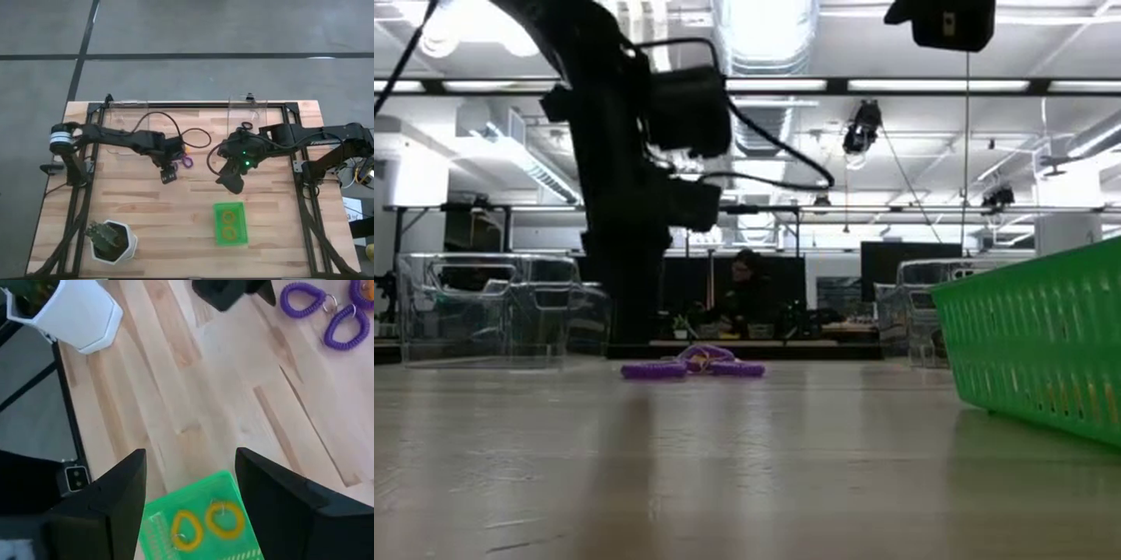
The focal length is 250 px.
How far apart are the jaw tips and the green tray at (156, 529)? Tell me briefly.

Approximately 30.2 centimeters.

